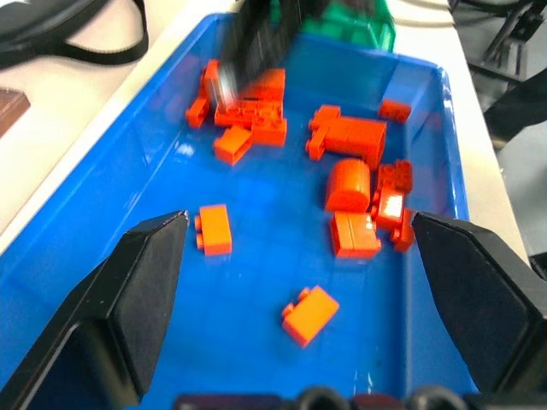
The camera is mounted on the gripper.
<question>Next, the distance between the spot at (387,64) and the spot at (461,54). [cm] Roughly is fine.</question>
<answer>I'd say 22 cm.</answer>
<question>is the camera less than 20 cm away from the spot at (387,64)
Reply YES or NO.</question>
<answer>NO</answer>
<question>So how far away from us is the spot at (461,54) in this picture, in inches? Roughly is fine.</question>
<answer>18 in, roughly.</answer>
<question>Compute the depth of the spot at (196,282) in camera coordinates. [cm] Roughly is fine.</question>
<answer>The spot at (196,282) sits about 21 cm away.</answer>
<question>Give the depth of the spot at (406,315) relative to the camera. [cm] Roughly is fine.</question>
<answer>Looks like 21 cm.</answer>
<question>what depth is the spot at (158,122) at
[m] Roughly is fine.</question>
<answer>Roughly 0.25 m from the viewpoint.</answer>
